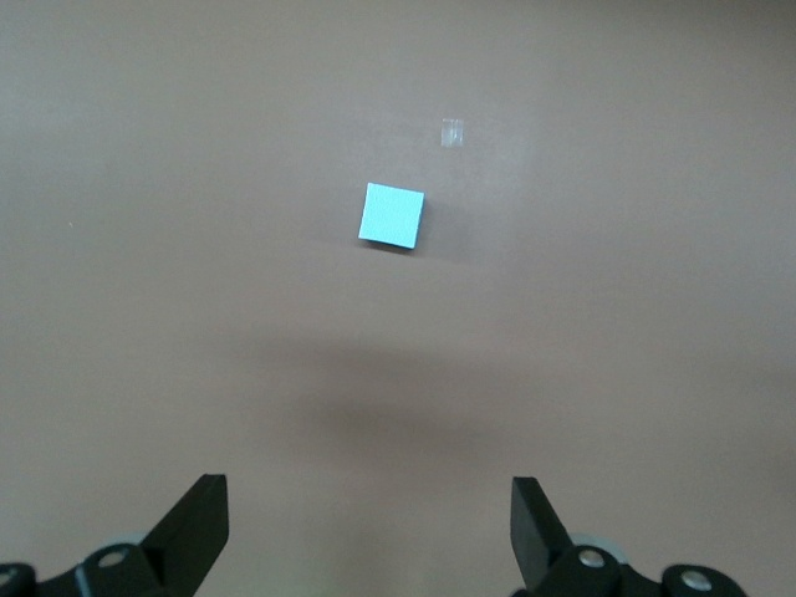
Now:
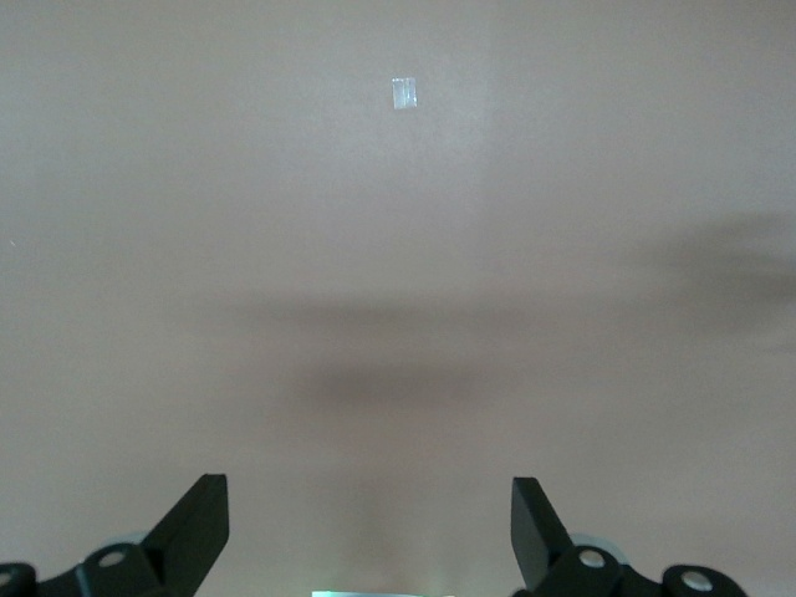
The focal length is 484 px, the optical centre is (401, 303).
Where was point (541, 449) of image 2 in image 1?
hidden
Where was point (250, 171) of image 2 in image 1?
[299, 186]
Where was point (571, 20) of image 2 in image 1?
[614, 86]
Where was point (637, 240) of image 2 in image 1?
[658, 296]
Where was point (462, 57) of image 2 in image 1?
[509, 107]
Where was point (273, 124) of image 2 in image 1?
[326, 147]
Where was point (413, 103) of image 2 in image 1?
[459, 143]
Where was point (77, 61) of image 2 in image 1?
[160, 71]
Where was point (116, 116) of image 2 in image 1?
[185, 122]
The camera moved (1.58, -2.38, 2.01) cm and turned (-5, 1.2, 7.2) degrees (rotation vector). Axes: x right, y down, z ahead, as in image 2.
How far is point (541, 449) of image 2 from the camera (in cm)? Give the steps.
In image 1: hidden, so can't triangulate
Depth ~ 60.9 cm
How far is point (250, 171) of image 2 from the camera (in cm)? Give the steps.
In image 1: (299, 186)
Lens distortion: small
With the camera's turn undone = (299, 186) rotated by (5, -1.2, -7.2) degrees = (269, 155)
Disparity in x = 269 - 250 = 19 px
Pixels from centre = 269 - 401 = -132 px
Depth = (focal length * move right - pixels from centre * move ahead) / disparity = (484 * 1.58 - (-132) * 2.01) / 19 = (764.72 - (-265.32)) / 19 = 1030.04 / 19 = 54.2 cm
